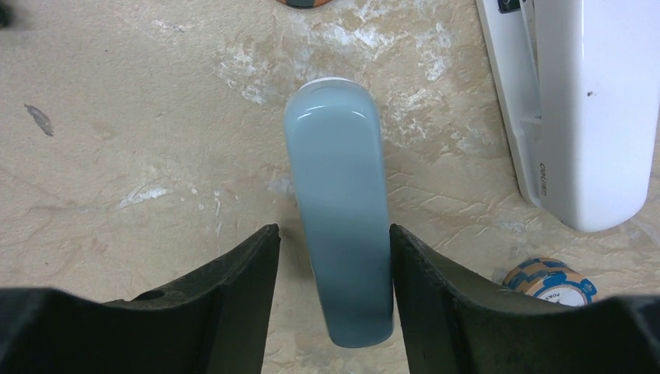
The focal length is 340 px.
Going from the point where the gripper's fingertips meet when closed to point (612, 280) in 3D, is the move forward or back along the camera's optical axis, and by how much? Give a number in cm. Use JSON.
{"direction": "forward", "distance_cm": 2.4}

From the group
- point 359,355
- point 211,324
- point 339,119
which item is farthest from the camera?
point 359,355

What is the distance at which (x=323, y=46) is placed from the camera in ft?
0.447

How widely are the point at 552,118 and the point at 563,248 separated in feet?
0.286

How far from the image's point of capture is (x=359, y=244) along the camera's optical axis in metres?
0.115

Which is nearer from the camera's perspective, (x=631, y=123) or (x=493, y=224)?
(x=631, y=123)

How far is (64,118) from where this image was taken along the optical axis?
0.465 ft

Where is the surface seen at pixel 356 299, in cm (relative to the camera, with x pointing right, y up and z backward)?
(0.8, -4.0, -12.5)

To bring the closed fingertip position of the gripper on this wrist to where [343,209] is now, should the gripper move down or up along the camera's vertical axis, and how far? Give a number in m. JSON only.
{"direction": "up", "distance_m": 0.021}

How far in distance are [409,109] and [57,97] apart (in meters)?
0.148

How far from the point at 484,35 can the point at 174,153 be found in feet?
0.454

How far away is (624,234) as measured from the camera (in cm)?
16.5

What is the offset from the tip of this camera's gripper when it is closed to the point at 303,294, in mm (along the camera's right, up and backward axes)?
(-14, -25, -21)

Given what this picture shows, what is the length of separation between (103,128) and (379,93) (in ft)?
0.390

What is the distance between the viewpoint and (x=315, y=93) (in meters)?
0.093

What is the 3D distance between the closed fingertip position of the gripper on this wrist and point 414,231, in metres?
0.042

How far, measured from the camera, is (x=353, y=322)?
0.429 feet

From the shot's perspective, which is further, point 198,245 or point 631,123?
point 198,245

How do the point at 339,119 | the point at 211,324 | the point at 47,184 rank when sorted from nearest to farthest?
the point at 211,324 → the point at 339,119 → the point at 47,184

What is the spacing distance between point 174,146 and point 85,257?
0.073m

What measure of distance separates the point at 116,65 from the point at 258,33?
6.0 centimetres

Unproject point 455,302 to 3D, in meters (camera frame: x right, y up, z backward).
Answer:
(0.025, -0.023, -0.069)

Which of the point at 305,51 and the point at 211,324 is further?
the point at 305,51

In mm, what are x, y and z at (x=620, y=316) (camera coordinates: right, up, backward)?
(28, -12, -32)

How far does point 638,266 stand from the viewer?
0.170m

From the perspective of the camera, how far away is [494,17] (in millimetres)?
127

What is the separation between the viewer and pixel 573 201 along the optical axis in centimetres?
11.8
